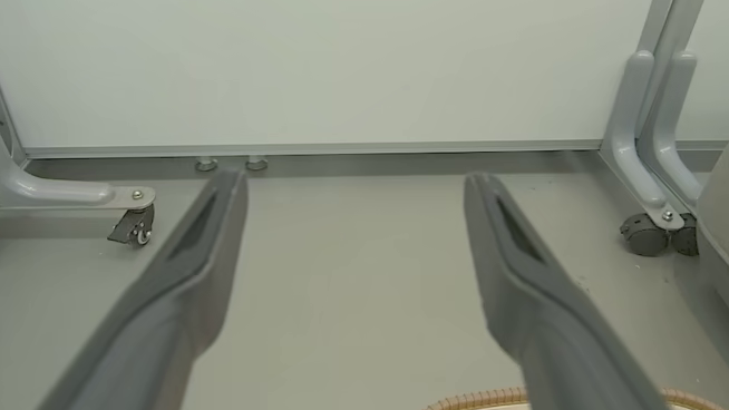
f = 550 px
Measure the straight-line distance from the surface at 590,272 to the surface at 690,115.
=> Measured in 3D, the distance from the surface at 590,272 to the surface at 690,115 is 34 centimetres.
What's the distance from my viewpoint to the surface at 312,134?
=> From where the picture was taken, the surface at 312,134 is about 86 centimetres away.
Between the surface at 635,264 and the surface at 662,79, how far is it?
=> The distance from the surface at 662,79 to the surface at 635,264 is 29 centimetres.
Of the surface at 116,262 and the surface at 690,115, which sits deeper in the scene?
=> Of the surface at 116,262 and the surface at 690,115, the more remote from the camera is the surface at 690,115.
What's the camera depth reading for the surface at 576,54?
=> Measured from the camera, the surface at 576,54 is 81 centimetres away.
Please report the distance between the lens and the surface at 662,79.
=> In this image, the depth of the surface at 662,79 is roughly 85 centimetres.
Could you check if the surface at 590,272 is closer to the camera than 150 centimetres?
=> yes
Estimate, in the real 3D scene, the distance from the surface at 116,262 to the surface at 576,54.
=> The segment joining the surface at 116,262 and the surface at 576,54 has a length of 74 centimetres.
